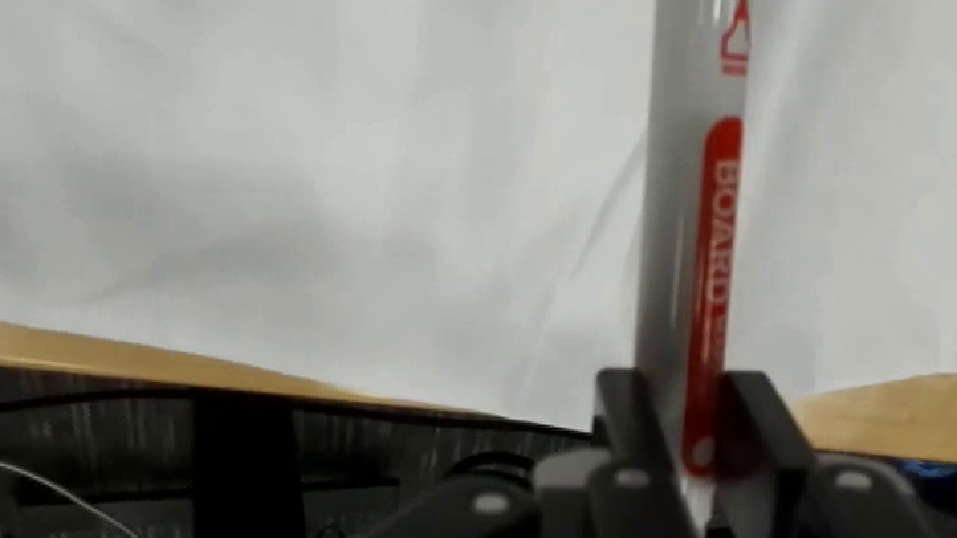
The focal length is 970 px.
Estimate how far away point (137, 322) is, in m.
0.265
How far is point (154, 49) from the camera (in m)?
0.229
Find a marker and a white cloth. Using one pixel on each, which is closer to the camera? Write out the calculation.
Marker: pixel (677, 204), depth ≈ 15.3 cm
White cloth: pixel (188, 105), depth ≈ 23.8 cm
Comparison: 15.3 < 23.8
Answer: marker
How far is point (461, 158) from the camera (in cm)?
26.5
